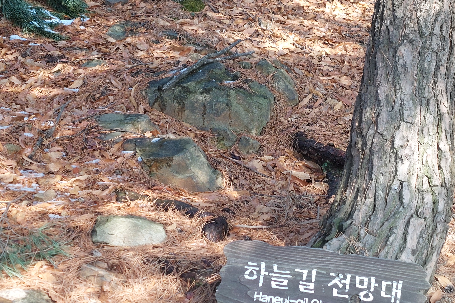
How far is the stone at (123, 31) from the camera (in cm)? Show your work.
Edges: (115, 39), (136, 21)
Physical span ≈ 26.3 cm
Apparent span = sqrt((136 - 115)^2 + (39 - 21)^2) = 28 px
Focal length ≈ 520 px
Depth = focal length * physical span / apparent span = 520 * 26.3 / 28 = 488.4 cm
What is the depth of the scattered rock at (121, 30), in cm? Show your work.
Edges: (115, 40), (138, 21)
Physical span ≈ 27.0 cm
Apparent span = sqrt((138 - 115)^2 + (40 - 21)^2) = 30 px
Depth = focal length * physical span / apparent span = 520 * 27.0 / 30 = 468.0 cm
